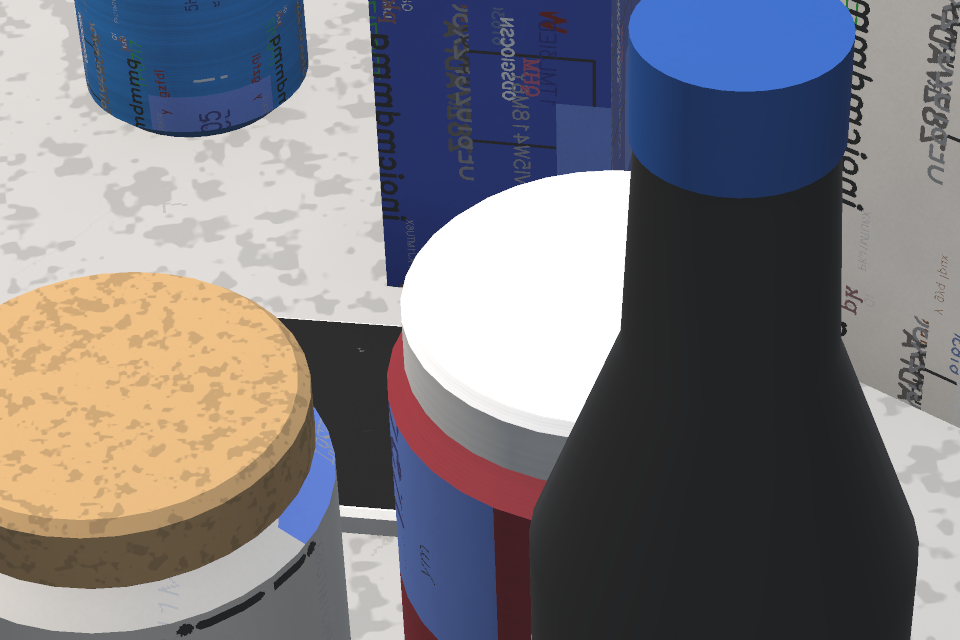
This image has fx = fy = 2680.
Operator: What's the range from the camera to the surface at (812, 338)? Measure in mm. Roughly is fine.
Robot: It's roughly 374mm from the lens.
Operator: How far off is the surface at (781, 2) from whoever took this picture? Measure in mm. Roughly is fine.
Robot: That's 360mm.
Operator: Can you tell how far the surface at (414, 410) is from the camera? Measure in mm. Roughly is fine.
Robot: The surface at (414, 410) sits about 491mm away.
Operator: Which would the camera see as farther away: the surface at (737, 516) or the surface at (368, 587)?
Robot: The surface at (368, 587) is further.
